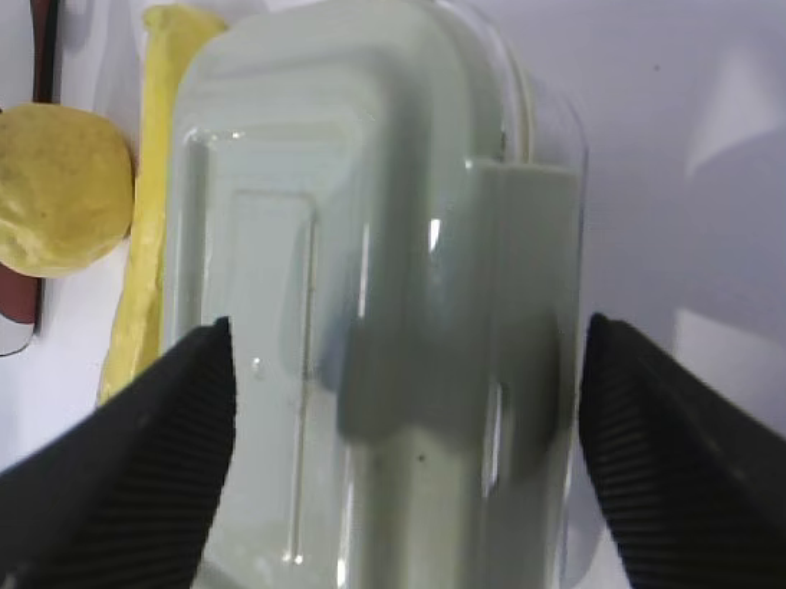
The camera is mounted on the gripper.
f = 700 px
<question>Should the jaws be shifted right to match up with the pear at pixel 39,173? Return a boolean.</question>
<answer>false</answer>
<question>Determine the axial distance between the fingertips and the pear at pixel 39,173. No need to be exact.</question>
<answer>About 17 cm.</answer>
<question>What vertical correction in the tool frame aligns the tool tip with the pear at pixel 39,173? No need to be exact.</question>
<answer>Down: 3 cm.</answer>
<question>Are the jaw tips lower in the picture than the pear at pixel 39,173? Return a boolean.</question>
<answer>True.</answer>
